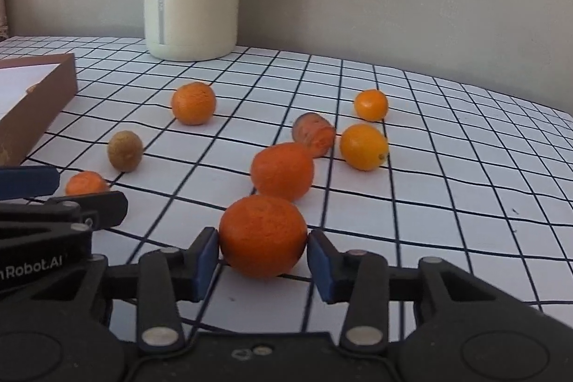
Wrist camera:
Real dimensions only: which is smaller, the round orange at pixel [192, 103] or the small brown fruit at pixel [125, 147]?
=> The small brown fruit.
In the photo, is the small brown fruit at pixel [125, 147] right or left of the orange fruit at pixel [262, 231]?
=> Left.
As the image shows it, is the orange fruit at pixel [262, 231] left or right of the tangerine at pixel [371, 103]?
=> Left.
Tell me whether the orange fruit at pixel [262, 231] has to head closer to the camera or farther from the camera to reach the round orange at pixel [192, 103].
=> Farther.
